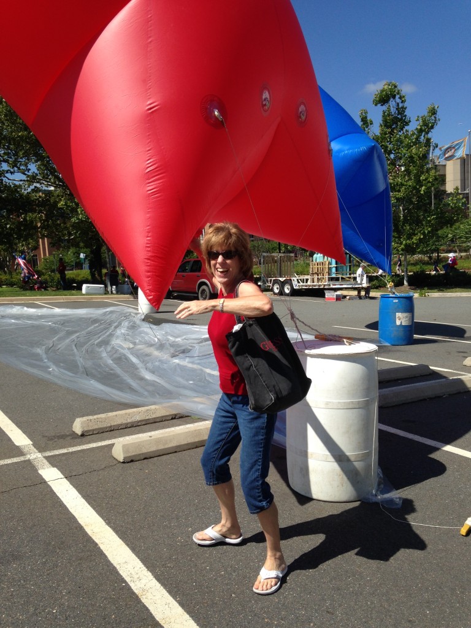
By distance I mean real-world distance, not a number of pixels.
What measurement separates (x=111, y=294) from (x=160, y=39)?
2129cm

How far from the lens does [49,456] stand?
4.62 m

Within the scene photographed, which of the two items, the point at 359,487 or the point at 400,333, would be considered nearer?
the point at 359,487

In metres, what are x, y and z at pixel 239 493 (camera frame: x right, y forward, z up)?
(0.03, 3.88, -1.33)

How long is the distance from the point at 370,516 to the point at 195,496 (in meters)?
1.23

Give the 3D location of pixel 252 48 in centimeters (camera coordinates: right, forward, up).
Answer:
(15, 440, 222)

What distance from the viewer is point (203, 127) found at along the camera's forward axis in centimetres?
395

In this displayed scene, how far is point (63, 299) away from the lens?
21703 mm

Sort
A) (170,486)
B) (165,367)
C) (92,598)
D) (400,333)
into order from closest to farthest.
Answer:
(92,598), (170,486), (165,367), (400,333)

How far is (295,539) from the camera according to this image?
325 cm

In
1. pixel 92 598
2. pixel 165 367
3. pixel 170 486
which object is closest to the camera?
pixel 92 598

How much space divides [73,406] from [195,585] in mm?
3812

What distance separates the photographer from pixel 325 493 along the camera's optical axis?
3.67 metres

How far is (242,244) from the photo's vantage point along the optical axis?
2855 millimetres

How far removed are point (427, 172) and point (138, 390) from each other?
20.7 metres

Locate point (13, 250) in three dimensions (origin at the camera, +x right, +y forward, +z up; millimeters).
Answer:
(-12573, 29766, 3590)

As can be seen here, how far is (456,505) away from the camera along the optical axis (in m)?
3.70

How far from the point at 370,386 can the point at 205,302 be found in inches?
63.6

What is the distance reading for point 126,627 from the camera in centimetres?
248

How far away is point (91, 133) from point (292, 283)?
20.5m

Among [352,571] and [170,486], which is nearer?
[352,571]

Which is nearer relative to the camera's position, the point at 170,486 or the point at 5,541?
the point at 5,541

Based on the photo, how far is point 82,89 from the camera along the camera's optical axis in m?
3.91
